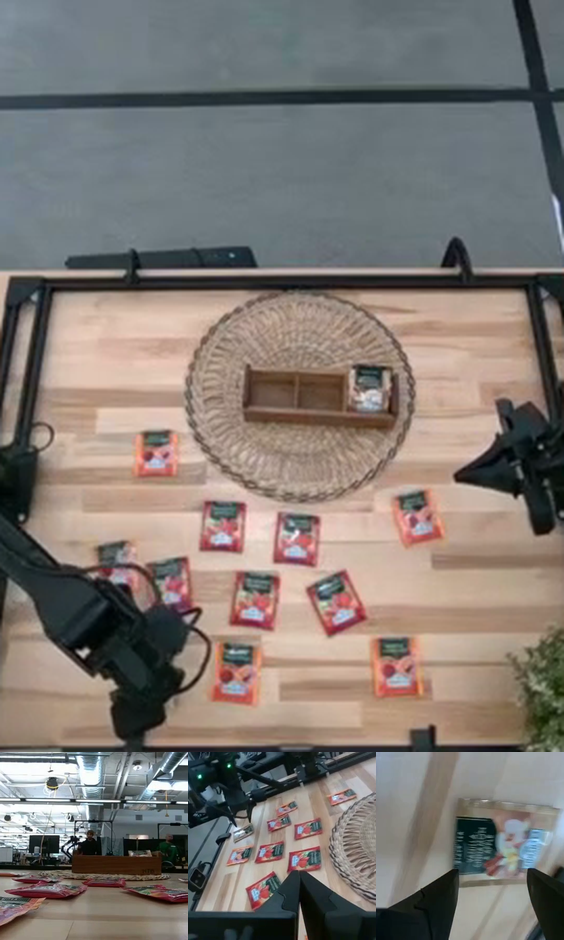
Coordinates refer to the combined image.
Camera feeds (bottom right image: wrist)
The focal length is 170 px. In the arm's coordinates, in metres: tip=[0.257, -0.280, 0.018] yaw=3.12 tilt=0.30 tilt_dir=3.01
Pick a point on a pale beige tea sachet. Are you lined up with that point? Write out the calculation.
Pale beige tea sachet: at (501, 844)
Spot straight below the gripper: (483, 862)
Offset right in the image ≈ 0.015 m
Offset up in the image ≈ 0.012 m
Image right, in the arm's axes = (cos(yaw), sin(yaw)) = (cos(3.12), sin(3.12)) = (-1.000, 0.022)
Image up, in the arm's axes = (-sin(yaw), cos(yaw)) = (-0.022, -1.000)
Move = offset right × image right + offset up × image up = 0.015 × (-1.000, 0.022) + 0.012 × (-0.022, -1.000) = (-0.015, -0.012) m
Goal = tip + move = (0.257, -0.280) + (-0.015, -0.012) = (0.242, -0.292) m
Distance to move = √((-0.015)² + (-0.012)²) = 0.019 m
Lined up (within 0.02 m)? 0.019 < 0.02, so yes
